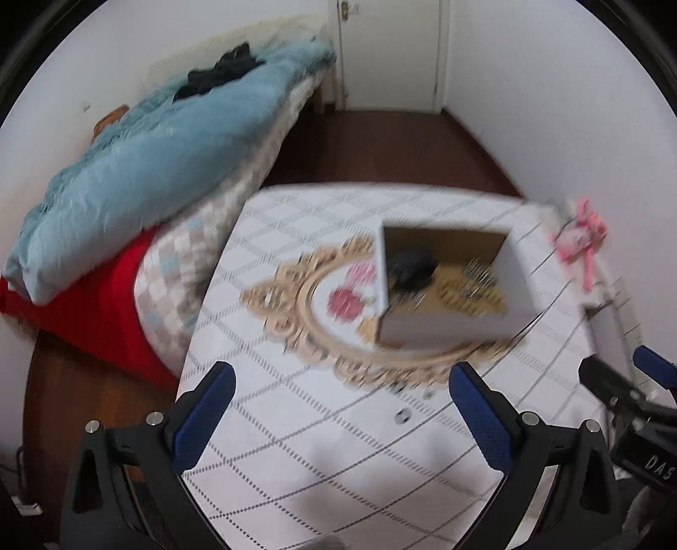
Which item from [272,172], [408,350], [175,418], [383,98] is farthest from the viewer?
[383,98]

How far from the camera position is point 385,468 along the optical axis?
19.9 centimetres

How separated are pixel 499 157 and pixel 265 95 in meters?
1.25

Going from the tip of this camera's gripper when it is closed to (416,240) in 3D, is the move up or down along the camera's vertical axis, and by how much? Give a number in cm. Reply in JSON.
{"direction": "up", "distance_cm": 9.0}

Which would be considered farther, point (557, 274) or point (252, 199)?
point (252, 199)

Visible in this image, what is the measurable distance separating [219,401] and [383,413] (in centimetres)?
18.4

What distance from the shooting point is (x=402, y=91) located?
1.63 metres

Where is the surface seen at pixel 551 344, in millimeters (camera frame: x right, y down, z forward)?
(273, 74, 249)

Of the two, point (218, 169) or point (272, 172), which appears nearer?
point (218, 169)

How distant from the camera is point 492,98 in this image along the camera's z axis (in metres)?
0.99

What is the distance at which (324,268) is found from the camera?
332mm

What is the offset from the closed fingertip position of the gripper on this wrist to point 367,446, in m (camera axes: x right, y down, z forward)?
(0.025, 0.116, 0.083)

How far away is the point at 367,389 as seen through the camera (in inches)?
9.64

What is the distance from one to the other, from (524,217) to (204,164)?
582 millimetres

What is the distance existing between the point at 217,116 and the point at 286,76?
63.7 centimetres

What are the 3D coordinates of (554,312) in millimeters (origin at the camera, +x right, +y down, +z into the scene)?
(300, 34, 273)

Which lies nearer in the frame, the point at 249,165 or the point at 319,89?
the point at 249,165

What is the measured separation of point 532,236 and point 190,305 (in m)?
0.56

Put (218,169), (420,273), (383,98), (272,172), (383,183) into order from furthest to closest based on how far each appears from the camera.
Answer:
1. (383,98)
2. (272,172)
3. (383,183)
4. (218,169)
5. (420,273)

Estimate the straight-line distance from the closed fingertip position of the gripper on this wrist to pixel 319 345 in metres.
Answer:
0.15

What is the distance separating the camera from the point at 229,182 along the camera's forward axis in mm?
457

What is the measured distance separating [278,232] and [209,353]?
0.656 feet

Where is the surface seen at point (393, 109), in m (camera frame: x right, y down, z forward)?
(0.450, -1.502, 1.792)

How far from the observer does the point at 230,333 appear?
0.29m

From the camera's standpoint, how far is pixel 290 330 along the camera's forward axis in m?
0.29

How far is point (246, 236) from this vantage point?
37.6cm

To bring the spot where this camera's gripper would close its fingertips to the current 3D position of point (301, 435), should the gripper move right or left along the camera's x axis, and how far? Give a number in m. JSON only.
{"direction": "left", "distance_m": 0.038}
